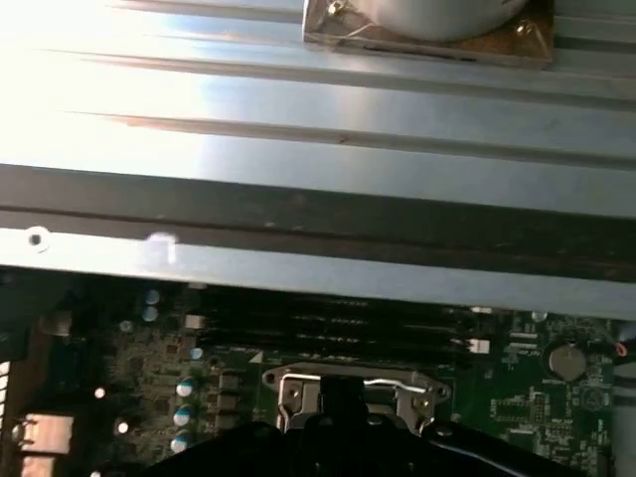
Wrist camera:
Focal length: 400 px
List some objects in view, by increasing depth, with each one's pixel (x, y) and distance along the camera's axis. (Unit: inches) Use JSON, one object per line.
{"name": "blue silver capacitor", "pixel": [183, 415], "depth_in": 8.0}
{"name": "blue silver capacitor", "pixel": [186, 388], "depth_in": 8.1}
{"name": "blue silver capacitor", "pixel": [197, 353], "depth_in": 8.2}
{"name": "blue silver capacitor", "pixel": [149, 314], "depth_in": 8.2}
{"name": "blue silver capacitor", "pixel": [152, 297], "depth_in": 8.3}
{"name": "black RAM slot", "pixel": [215, 301], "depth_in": 8.3}
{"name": "blue silver capacitor", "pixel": [183, 439], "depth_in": 8.3}
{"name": "black RAM slot", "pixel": [283, 341], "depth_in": 8.5}
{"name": "black RAM slot", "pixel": [264, 323], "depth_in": 8.5}
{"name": "green computer motherboard", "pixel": [529, 383], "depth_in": 8.5}

